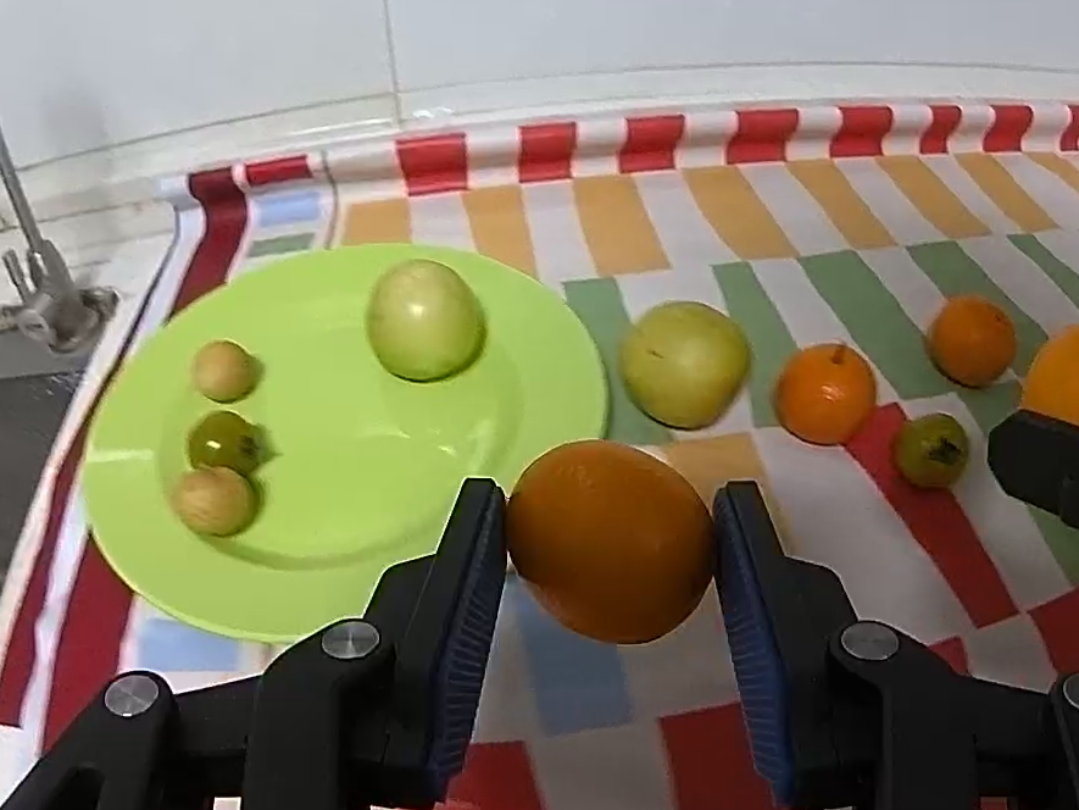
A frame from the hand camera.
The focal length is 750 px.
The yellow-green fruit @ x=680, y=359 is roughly 5 cm across.
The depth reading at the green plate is 27 cm.
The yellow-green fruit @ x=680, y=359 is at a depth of 27 cm.
